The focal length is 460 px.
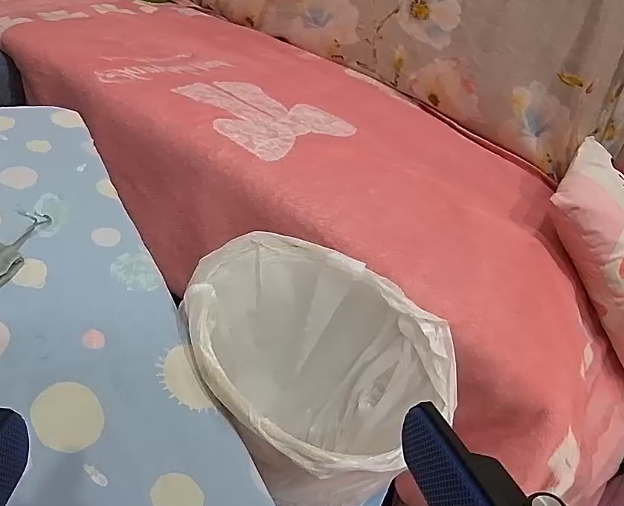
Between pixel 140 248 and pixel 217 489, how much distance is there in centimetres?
24.2

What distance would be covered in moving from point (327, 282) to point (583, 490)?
1.780 ft

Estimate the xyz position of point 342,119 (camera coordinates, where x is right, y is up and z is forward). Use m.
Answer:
(0.059, 0.230, 0.783)

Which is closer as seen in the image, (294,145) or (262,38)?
(294,145)

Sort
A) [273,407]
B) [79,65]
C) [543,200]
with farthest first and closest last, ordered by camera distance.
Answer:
[543,200] > [79,65] > [273,407]

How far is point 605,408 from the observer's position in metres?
0.65

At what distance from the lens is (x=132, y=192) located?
61.6 centimetres

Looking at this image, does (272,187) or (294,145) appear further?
(294,145)

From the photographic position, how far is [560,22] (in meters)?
0.80

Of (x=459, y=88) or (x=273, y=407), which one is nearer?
(x=273, y=407)

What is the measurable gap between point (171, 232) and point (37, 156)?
20.8 centimetres

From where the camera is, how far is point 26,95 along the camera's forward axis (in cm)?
72.4

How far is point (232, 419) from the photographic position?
320 millimetres

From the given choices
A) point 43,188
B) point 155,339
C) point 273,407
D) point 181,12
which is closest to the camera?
point 155,339

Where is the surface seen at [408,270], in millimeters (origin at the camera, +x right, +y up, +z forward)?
(106, -18, 497)

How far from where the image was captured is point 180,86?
655mm

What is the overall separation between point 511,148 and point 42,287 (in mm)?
993

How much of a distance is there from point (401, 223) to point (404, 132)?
34.3cm

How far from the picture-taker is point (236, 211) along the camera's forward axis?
0.55 meters

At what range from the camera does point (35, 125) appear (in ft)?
1.72

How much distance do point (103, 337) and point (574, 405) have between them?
507 millimetres

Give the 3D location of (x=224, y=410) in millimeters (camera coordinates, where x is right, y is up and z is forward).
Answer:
(-62, -116, 322)

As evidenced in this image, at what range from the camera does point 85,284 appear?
0.36m
